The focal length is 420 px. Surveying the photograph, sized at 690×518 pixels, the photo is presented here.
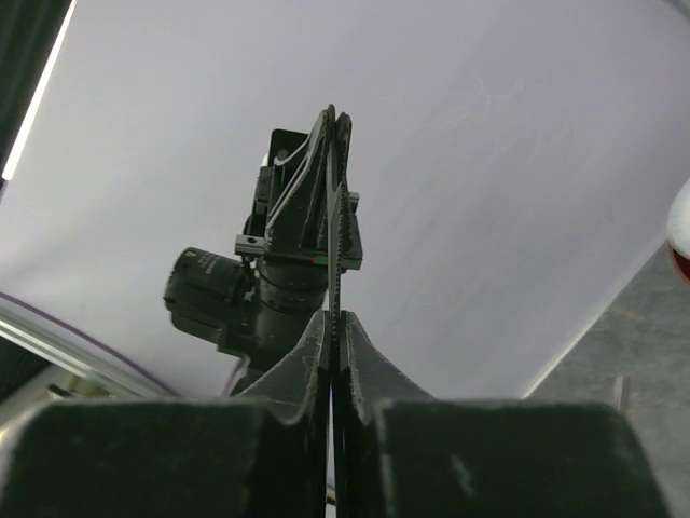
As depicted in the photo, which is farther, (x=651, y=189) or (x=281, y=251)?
(x=651, y=189)

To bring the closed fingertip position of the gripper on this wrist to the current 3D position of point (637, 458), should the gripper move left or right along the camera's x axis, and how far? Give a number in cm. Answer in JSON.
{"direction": "right", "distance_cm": 2.4}

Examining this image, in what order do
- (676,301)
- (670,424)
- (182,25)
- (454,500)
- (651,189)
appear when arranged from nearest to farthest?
(454,500) < (670,424) < (676,301) < (182,25) < (651,189)

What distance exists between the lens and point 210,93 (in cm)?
63.8

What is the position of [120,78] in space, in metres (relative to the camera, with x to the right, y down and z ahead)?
(-0.337, -0.275, 0.632)

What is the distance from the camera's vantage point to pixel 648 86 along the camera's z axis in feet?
2.05

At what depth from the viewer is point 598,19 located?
1.969ft

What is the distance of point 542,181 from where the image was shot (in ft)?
2.21

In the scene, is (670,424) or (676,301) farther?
(676,301)

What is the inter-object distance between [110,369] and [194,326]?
1.682 feet

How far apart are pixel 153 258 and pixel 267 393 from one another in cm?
71.6

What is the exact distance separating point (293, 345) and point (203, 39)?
0.51 meters

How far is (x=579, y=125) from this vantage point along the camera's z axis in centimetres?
64.6

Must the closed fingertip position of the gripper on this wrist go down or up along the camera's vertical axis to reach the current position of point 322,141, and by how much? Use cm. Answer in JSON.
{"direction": "up", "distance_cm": 8.1}

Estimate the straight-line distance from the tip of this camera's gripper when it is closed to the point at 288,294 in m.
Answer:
0.15

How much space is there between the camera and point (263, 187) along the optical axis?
298 millimetres

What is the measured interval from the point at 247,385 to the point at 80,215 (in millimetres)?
538

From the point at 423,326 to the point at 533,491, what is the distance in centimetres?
74.7

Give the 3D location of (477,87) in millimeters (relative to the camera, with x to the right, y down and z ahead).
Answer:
(202, -260, 633)

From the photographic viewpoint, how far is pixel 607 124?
0.64 meters

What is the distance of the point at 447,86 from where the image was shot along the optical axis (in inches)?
24.95

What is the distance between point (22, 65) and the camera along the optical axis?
2.35m

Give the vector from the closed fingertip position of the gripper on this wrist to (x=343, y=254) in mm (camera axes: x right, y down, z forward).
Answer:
(2, -24, 108)

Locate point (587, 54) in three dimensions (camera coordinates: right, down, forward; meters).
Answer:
(0.360, -0.303, 0.615)

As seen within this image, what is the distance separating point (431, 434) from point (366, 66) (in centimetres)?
66.6

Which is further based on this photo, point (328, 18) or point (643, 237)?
point (643, 237)

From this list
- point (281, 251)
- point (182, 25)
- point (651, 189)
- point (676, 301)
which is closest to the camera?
point (281, 251)
